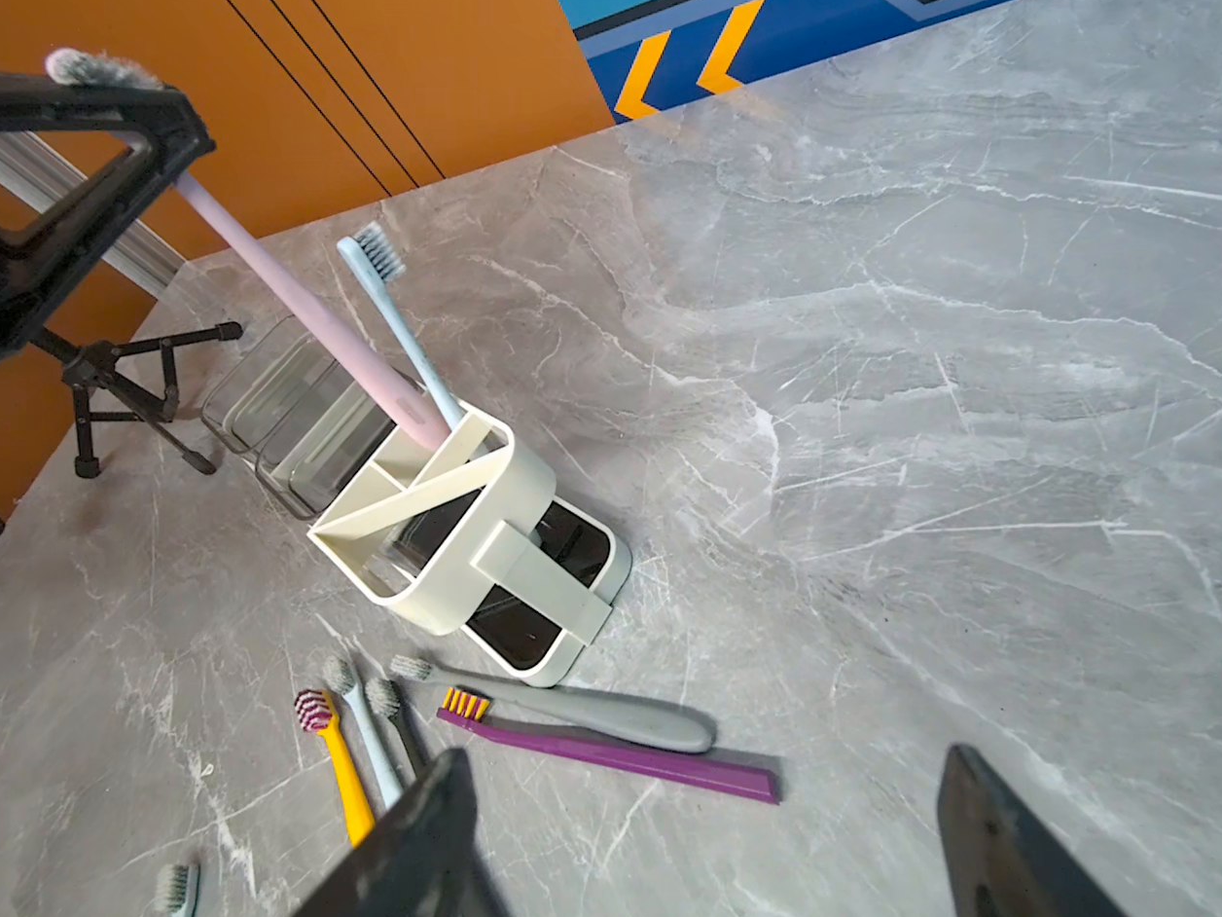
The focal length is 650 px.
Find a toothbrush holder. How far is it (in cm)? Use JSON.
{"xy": [489, 554], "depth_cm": 26.3}
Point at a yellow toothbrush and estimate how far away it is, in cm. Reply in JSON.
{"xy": [314, 708], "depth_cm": 35.2}
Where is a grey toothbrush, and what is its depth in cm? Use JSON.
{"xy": [632, 720], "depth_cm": 30.2}
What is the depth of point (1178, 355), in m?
0.311
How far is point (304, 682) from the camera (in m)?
0.385
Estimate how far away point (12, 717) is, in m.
0.456
